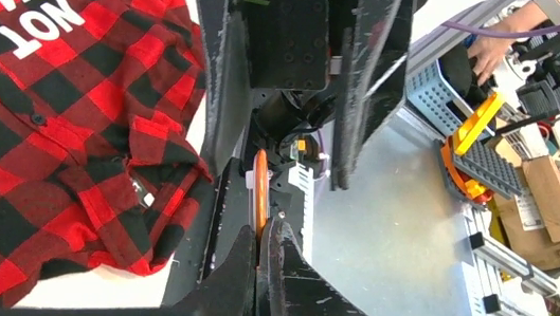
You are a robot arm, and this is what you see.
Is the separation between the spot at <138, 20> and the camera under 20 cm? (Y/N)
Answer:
N.
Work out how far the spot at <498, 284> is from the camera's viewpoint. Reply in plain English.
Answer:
Around 82.7 cm.
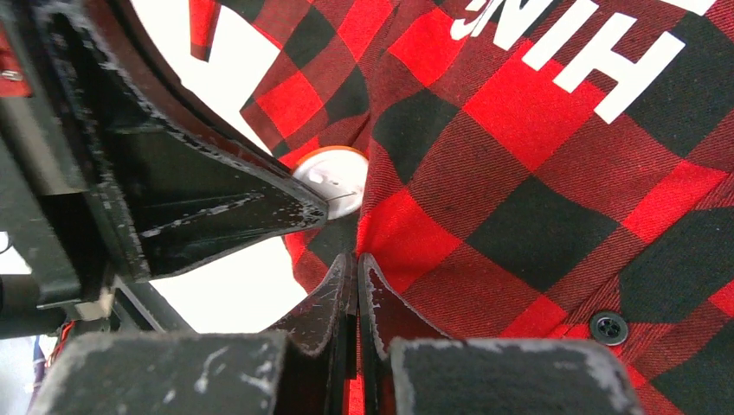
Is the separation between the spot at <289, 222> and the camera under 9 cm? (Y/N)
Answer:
N.
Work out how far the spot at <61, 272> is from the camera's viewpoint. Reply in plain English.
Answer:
Around 11.7 cm.
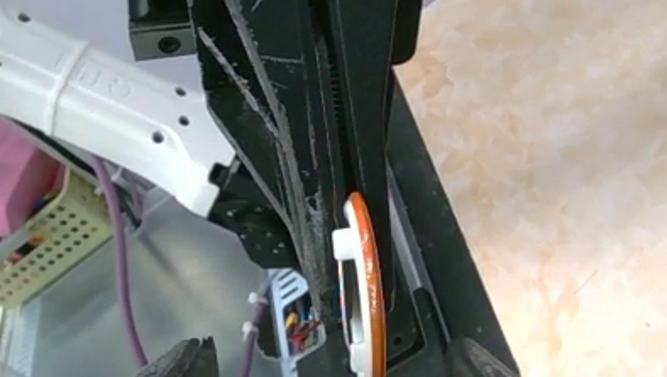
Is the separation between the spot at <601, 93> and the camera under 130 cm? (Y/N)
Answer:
Y.
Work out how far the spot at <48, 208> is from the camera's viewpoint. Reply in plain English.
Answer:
Around 78.4 cm.
